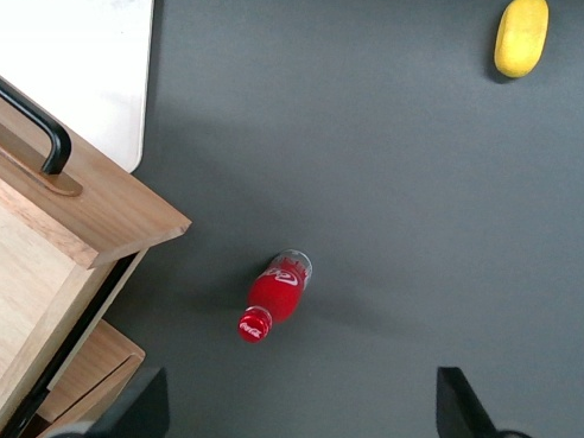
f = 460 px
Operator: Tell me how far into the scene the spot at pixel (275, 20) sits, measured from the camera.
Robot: Approx. 54.8 centimeters
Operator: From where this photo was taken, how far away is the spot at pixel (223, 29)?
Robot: Approx. 56.0 centimeters
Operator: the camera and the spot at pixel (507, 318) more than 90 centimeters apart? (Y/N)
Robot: N
